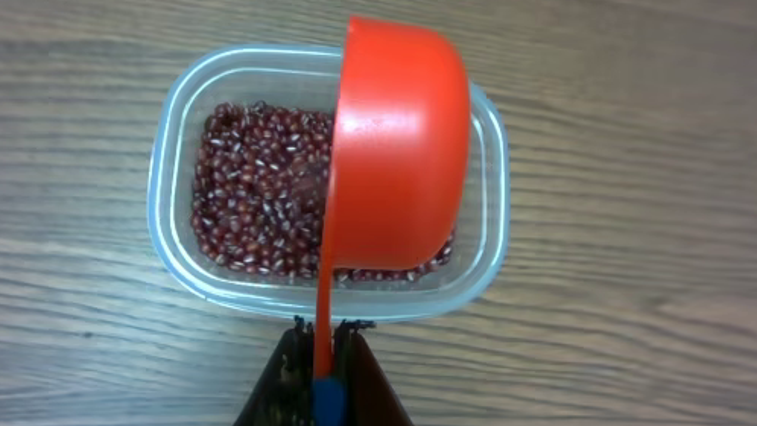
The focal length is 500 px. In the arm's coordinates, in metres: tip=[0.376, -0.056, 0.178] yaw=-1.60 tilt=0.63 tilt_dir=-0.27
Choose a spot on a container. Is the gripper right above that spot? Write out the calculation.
Container: at (277, 73)
Spot straight below the gripper: (289, 308)
Error right in the picture ≈ -0.008 m
Error up in the picture ≈ 0.105 m
Picture right, in the arm's axes = (cos(yaw), sin(yaw)) = (cos(-1.60), sin(-1.60)) = (-0.029, -1.000)
Picture up, in the arm's axes = (-sin(yaw), cos(yaw)) = (1.000, -0.029)
Move = error right · picture right + error up · picture up = -0.008 · (-0.029, -1.000) + 0.105 · (1.000, -0.029) = (0.105, 0.005) m
Target = tip + move = (0.376, -0.056) + (0.105, 0.005) = (0.481, -0.051) m
Distance to move = √(0.105² + 0.005²) = 0.105 m
Lined up (within 0.02 m)? 0.105 ≥ 0.02, so no
